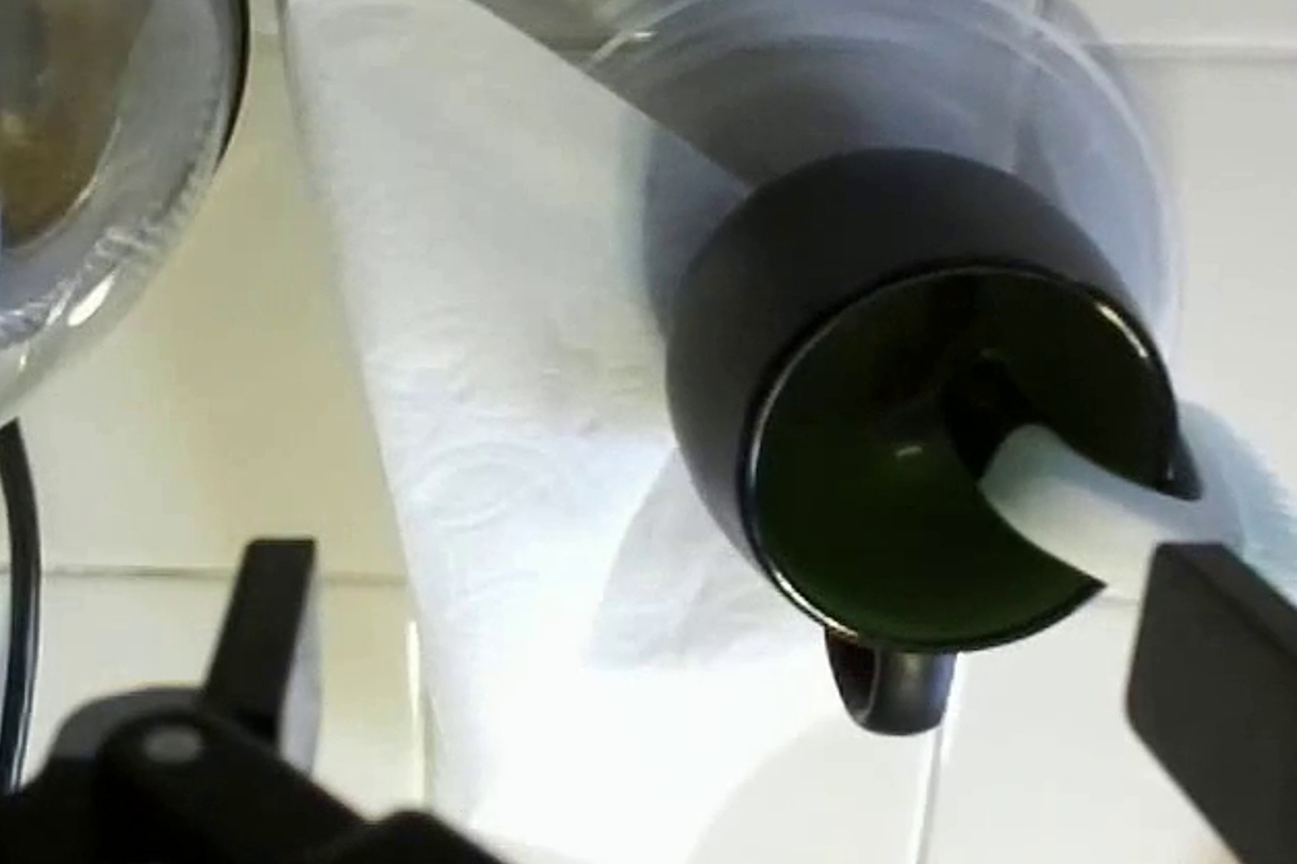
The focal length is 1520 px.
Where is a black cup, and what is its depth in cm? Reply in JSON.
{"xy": [966, 361], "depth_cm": 35.3}
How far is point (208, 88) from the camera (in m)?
0.343
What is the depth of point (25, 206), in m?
0.344
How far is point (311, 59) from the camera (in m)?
0.368
